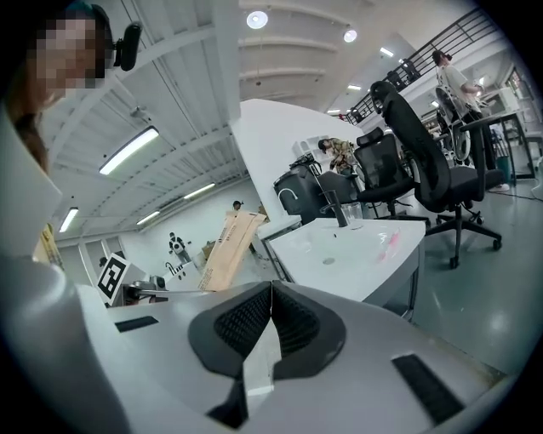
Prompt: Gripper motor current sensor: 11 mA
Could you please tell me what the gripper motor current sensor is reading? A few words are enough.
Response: 11 mA

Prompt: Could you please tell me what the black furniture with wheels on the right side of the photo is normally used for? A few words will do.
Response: Sitting at a desk

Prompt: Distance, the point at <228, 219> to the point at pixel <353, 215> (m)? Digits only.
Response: 0.49

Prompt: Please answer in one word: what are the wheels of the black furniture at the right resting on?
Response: Floor

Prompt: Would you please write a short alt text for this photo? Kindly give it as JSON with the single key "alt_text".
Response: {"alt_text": "Fisheye view from a gripper in a bright white workspace with a white table, black office chairs and people in the background."}

